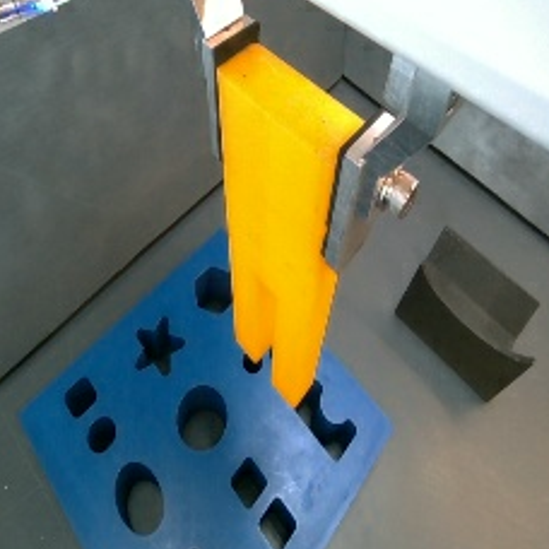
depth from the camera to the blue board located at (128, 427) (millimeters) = 310
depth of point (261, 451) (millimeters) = 315
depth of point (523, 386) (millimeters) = 424
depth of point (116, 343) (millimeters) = 340
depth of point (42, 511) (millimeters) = 318
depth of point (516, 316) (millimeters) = 438
